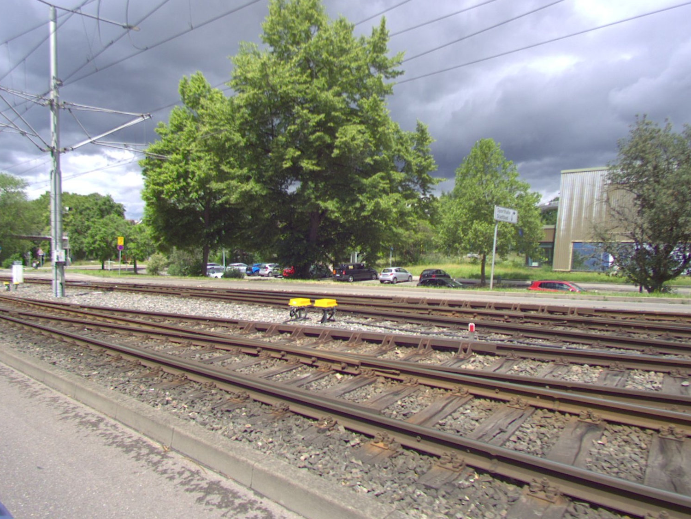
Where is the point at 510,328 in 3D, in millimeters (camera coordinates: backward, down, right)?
(-7841, 1120, 2778)

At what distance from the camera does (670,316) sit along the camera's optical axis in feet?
29.8

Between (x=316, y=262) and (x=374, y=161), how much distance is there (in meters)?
6.16

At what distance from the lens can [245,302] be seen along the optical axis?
44.1 feet

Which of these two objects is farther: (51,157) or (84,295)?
(84,295)

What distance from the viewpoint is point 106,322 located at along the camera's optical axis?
34.4 ft

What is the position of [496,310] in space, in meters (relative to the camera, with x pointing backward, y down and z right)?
(-9.62, 1.03, 3.11)

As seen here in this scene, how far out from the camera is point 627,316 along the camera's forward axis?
31.3 ft

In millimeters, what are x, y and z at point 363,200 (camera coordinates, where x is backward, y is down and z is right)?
(-21966, -2744, 876)

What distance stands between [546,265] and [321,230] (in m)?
29.7

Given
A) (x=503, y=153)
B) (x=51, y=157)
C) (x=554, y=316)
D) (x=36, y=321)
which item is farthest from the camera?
(x=503, y=153)

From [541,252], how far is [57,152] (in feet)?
111

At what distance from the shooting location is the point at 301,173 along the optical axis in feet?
78.6

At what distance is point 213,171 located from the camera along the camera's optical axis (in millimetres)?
23937

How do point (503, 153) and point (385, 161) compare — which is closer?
point (385, 161)

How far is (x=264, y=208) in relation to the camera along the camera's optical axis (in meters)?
25.0

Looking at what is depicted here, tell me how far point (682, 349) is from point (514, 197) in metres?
33.2

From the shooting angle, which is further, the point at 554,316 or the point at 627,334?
the point at 554,316

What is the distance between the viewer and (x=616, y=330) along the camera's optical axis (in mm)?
8087

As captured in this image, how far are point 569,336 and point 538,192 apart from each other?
34349 millimetres

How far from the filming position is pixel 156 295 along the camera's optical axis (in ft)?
56.5

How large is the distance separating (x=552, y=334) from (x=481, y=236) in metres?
29.4

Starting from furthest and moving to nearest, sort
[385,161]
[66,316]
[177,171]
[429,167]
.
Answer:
[177,171] > [429,167] > [385,161] > [66,316]
